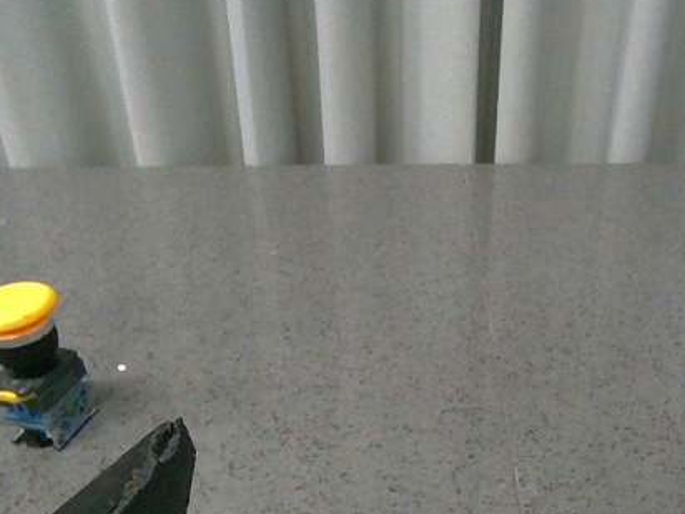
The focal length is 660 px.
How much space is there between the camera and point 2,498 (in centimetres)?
30.4

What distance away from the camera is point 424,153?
70.2 cm

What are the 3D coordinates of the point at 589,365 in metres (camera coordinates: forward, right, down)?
(0.368, 0.141, 0.062)

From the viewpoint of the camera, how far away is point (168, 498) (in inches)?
3.59

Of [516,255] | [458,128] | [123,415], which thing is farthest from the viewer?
[458,128]

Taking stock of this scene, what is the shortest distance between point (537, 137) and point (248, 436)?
473mm

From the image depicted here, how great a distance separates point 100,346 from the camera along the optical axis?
16.12 inches

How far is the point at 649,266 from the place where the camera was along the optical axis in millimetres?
465

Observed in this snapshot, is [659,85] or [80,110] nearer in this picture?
[659,85]

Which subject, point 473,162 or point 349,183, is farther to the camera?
point 473,162

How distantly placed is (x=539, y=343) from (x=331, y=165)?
13.77 inches

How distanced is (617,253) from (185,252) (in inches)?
12.98

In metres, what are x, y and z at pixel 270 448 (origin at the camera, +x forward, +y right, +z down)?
(0.323, -0.035, 0.094)

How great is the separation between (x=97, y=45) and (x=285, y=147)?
21.3 cm

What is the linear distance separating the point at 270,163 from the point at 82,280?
0.277 m

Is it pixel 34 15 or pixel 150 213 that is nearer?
pixel 150 213

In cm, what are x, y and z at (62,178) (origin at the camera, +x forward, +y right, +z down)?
(67.4, -27.5, -7.6)

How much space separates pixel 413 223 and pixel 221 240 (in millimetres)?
155

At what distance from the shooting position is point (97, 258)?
0.516 m

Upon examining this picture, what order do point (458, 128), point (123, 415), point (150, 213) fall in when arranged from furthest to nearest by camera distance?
point (458, 128) > point (150, 213) > point (123, 415)

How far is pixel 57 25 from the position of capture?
27.21 inches

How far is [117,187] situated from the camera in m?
0.650

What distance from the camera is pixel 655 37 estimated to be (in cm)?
61.3
